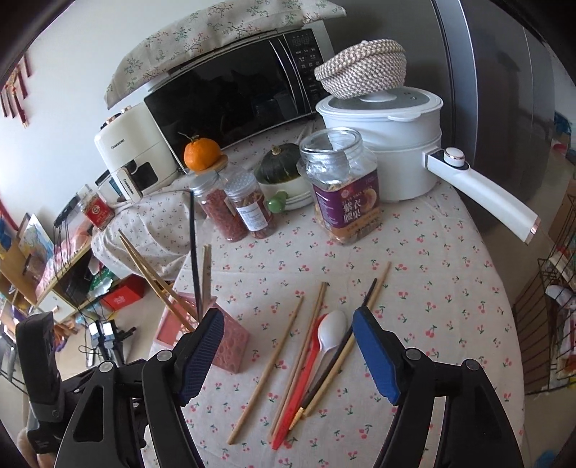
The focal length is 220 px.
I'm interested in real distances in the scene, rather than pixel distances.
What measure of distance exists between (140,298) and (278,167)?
97.8 cm

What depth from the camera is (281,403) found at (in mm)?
225

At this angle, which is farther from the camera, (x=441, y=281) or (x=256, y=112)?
(x=256, y=112)

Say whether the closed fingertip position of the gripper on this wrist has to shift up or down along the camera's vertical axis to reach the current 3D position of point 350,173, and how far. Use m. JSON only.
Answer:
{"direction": "up", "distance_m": 0.139}

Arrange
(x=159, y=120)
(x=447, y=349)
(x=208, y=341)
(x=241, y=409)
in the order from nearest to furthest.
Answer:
(x=208, y=341) → (x=447, y=349) → (x=241, y=409) → (x=159, y=120)

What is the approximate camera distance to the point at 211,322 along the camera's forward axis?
101mm

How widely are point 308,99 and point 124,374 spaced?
0.607 meters

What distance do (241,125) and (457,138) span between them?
523 millimetres

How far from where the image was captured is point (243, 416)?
22.0 centimetres

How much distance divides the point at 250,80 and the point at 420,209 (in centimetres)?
47.0

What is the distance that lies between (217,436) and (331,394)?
0.543ft

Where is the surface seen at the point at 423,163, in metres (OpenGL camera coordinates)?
(0.215, 0.144, -0.288)

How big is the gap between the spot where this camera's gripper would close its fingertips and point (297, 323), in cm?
17.6

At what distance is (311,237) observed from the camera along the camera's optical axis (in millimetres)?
387

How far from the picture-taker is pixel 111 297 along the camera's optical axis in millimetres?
861

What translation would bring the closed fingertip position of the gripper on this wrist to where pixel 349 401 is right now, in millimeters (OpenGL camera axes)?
(67, -132, -76)

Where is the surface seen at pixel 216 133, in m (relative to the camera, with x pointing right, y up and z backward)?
(-0.185, 0.303, -0.482)

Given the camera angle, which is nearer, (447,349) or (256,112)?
(447,349)

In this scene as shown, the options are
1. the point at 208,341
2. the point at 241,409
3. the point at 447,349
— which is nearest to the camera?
the point at 208,341

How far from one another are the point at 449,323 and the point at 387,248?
0.499ft

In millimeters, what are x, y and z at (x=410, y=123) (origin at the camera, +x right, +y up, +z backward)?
(170, 182, -239)

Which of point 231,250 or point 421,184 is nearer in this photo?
point 421,184

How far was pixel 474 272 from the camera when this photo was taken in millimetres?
240

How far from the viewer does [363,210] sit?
315mm

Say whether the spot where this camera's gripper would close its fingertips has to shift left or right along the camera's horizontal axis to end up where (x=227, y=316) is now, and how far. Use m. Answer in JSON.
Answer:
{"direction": "left", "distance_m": 0.078}

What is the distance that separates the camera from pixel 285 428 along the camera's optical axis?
19.9cm

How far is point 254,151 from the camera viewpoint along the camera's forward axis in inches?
22.38
